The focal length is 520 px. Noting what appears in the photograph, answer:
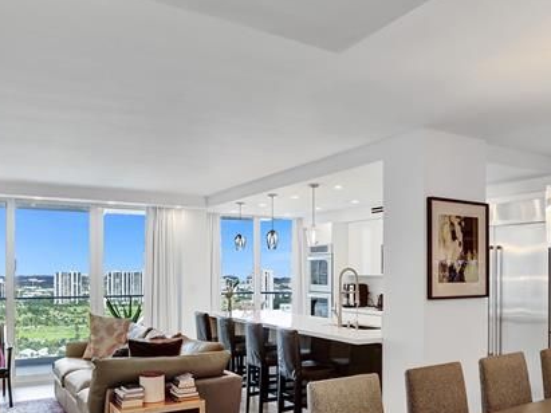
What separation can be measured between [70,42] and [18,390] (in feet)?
18.1

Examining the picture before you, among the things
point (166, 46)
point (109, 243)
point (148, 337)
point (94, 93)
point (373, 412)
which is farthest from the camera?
point (109, 243)

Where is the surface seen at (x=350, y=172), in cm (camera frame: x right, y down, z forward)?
(78, -33, 529)

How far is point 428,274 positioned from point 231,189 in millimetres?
4002

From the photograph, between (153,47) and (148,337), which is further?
(148,337)

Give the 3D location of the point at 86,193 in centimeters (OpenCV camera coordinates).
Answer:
(-253, -13, 739)

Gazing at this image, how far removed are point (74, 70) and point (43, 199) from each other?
14.5 feet

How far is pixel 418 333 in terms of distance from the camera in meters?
4.00

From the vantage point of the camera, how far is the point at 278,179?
20.7 feet

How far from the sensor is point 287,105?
3.78 m

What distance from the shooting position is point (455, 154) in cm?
436

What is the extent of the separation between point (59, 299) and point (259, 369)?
142 inches

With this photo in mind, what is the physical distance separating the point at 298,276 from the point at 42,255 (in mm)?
4195

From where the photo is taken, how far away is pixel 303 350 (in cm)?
542

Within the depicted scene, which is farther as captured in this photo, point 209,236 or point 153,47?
point 209,236

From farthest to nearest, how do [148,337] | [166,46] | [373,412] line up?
[148,337] → [166,46] → [373,412]

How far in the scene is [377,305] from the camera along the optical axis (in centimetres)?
848

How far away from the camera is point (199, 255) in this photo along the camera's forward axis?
8244 mm

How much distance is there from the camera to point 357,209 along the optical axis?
845 cm

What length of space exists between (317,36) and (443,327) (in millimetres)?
2606

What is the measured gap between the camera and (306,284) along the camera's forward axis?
30.9 ft

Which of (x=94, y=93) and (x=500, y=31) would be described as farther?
(x=94, y=93)

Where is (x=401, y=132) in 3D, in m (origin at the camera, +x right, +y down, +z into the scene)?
(1.07, -0.61, 4.36)
